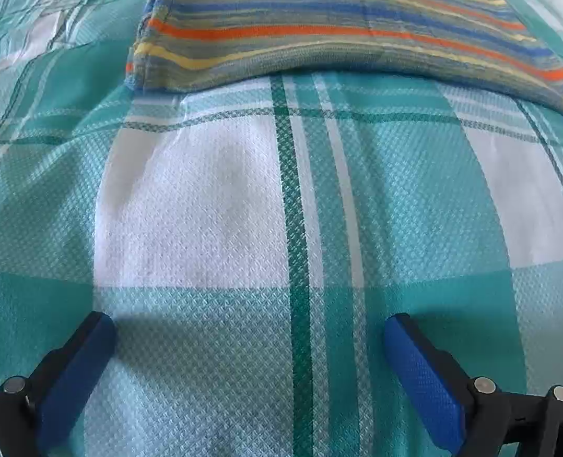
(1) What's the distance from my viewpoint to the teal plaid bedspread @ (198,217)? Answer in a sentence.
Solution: Its depth is about 4.6 inches.
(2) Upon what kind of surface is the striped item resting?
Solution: A plaid cloth
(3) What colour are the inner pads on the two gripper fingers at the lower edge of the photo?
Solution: Blue
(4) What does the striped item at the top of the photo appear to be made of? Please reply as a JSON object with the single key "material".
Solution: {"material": "fabric"}
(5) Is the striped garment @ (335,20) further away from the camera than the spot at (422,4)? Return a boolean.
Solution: False
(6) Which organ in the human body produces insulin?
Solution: The pancreas
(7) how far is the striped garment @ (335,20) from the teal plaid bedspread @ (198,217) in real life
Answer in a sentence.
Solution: It comes to 6.3 inches.
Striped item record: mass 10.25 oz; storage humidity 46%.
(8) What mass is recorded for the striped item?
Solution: 10.25 oz
